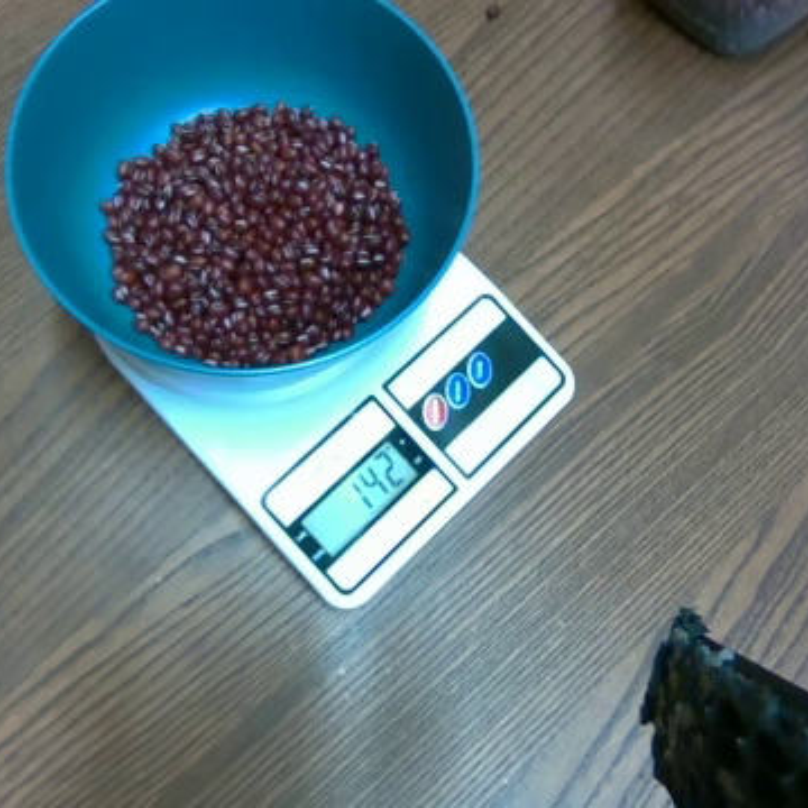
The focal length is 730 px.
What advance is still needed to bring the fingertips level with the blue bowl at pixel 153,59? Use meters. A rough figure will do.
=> 0.26
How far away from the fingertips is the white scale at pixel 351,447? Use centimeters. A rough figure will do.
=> 22
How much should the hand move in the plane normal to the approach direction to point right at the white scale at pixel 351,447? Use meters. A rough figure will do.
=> 0.02 to the right; 0.08 down
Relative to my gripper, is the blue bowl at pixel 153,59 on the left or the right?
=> left
